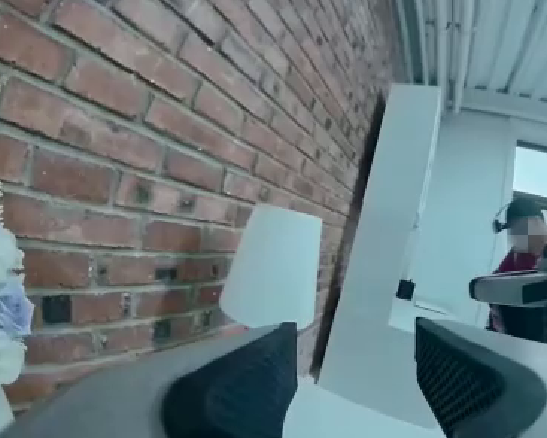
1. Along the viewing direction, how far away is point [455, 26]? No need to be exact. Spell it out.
eighty-three centimetres
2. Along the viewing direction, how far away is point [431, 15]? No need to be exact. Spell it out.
eighty-six centimetres
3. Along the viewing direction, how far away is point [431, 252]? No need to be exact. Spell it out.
one hundred sixty-eight centimetres
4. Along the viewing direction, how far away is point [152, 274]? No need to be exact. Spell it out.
thirty-eight centimetres
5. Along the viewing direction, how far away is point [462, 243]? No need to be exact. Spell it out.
one hundred fifty-three centimetres
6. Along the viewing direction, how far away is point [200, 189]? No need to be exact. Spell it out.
forty-two centimetres
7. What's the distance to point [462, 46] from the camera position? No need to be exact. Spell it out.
ninety centimetres
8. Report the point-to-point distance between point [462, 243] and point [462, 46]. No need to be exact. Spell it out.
one hundred sixty-four centimetres
